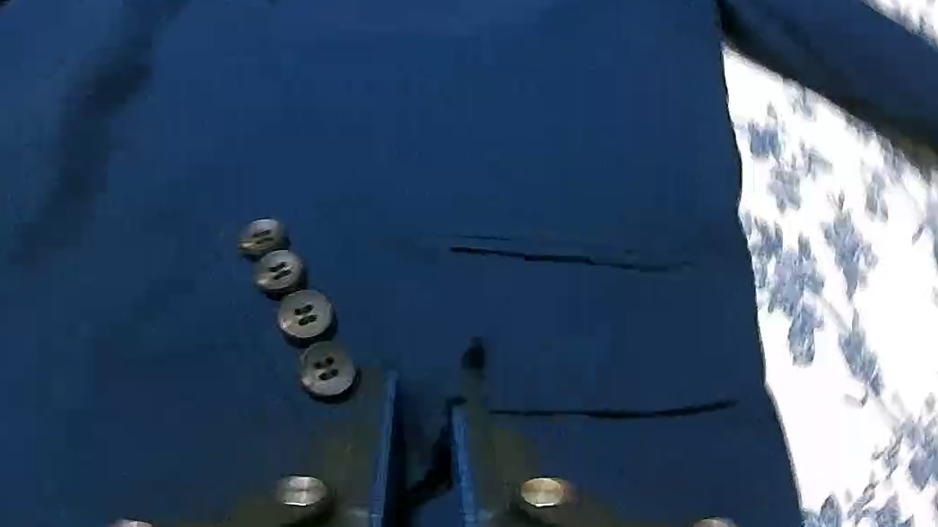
### What does one of the cuff buttons measure across?
1.4 cm

